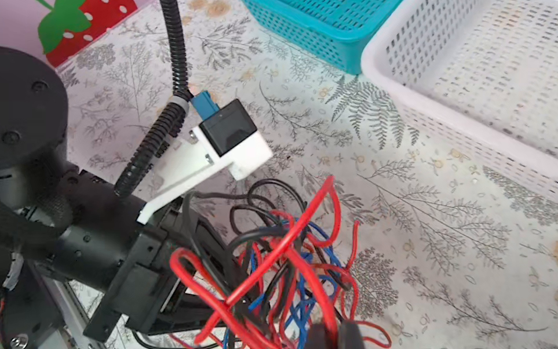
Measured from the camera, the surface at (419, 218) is 39.6 cm away.
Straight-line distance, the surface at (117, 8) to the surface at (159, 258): 61.1 cm.
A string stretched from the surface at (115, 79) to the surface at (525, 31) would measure 58.2 cm.
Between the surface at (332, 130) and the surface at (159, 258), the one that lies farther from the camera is the surface at (332, 130).
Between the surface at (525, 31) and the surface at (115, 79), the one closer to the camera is the surface at (525, 31).
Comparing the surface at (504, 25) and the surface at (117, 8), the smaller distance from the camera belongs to the surface at (504, 25).
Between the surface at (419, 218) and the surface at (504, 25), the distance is 28.6 cm.
